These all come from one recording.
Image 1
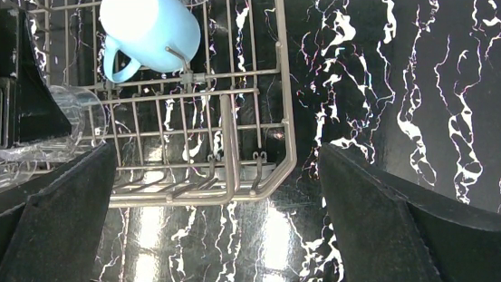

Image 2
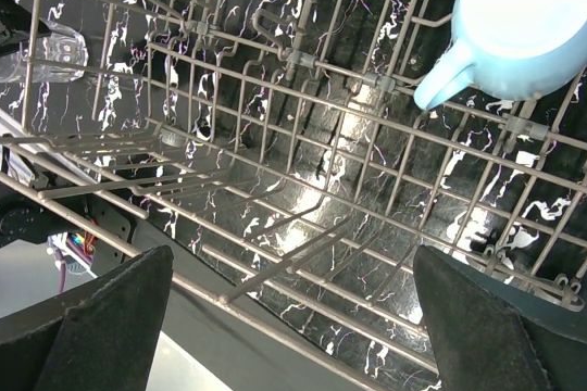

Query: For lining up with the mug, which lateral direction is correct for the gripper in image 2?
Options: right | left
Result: right
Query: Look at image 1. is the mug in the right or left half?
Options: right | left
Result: left
